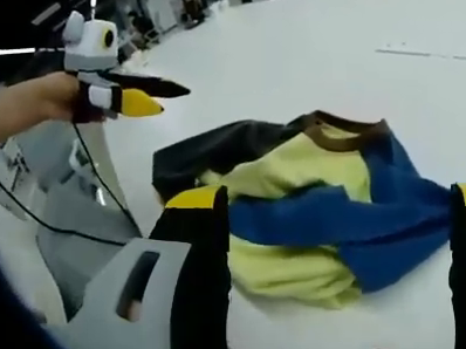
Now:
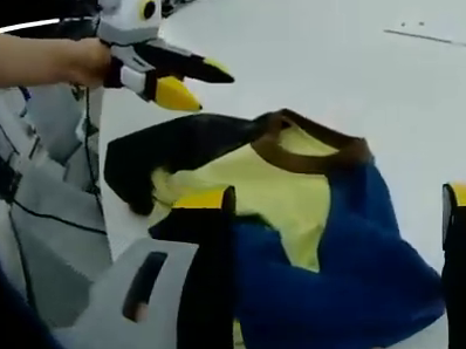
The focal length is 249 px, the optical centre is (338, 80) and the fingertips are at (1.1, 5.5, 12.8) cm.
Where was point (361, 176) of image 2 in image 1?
[388, 145]
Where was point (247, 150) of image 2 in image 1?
[301, 139]
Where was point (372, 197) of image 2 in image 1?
[398, 159]
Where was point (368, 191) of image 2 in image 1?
[394, 153]
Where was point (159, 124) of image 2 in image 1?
[208, 132]
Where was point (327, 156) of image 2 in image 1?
[357, 137]
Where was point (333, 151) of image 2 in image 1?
[359, 136]
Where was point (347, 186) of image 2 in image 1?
[377, 154]
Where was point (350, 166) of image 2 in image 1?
[377, 140]
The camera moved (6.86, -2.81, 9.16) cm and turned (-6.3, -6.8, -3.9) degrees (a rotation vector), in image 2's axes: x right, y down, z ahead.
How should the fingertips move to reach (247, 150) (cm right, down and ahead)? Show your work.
Same point in image 1: (301, 139)
Lens distortion: too large to triangulate
Depth: about 20.5 cm
Right of the camera: about -8.1 cm
Down from the camera: about 6.3 cm
From the fingertips = (right, down, depth) - fingertips = (-8.1, 6.3, 20.5) - (1.1, 5.5, 12.8) = (-9.2, 0.8, 7.7) cm
Between the fingers? no
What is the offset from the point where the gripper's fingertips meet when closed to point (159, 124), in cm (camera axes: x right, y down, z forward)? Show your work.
Same point in image 1: (208, 132)
Lens distortion: too large to triangulate
Depth: about 24.4 cm
Right of the camera: about -22.0 cm
Down from the camera: about 5.5 cm
From the fingertips = (right, down, depth) - fingertips = (-22.0, 5.5, 24.4) - (1.1, 5.5, 12.8) = (-23.1, 0.0, 11.6) cm
Between the fingers? no
